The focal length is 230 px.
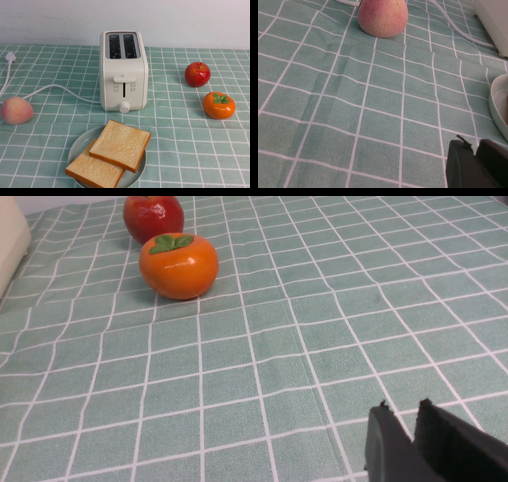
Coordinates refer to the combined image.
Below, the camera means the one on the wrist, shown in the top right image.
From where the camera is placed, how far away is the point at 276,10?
32.6cm

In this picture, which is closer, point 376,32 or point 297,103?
point 297,103

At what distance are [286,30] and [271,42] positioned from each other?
0.03 metres

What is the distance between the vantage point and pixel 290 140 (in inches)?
7.99

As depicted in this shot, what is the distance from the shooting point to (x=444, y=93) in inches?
13.00

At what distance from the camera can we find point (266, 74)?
0.800 ft

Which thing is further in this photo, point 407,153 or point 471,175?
point 407,153

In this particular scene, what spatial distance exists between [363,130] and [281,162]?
8.1 centimetres

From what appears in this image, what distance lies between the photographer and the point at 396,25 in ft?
1.14

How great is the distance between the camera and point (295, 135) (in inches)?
8.17

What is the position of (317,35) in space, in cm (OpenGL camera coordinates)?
(-8.8, 7.9, -32.0)

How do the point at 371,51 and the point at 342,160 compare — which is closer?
the point at 342,160

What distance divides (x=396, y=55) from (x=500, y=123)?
0.17 m

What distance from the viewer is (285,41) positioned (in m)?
0.29

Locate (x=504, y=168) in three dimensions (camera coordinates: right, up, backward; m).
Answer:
(0.047, -0.029, -0.091)

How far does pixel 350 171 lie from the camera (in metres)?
0.20

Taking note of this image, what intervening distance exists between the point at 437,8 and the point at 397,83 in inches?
12.25

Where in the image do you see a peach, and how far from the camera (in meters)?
(382, 16), 0.331 meters
